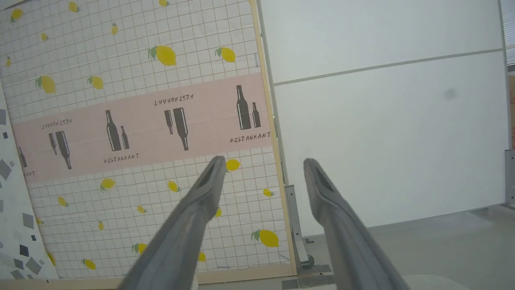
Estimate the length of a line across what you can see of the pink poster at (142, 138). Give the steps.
Real size: about 30.1 cm
Endpoints: (136, 96), (147, 164)
Size in pixels = sqrt((147 - 136)^2 + (164 - 96)^2) = 69 px
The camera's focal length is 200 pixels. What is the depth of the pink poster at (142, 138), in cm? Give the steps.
Distance from the camera = focal length * real size / size in pixels = 200 * 30.1 / 69 = 87.2 cm
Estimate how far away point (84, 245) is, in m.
0.96
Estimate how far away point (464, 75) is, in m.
0.93
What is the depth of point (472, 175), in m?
0.98
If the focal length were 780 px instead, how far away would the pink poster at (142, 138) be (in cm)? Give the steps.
Distance from the camera = focal length * real size / size in pixels = 780 * 30.1 / 69 = 340.3 cm
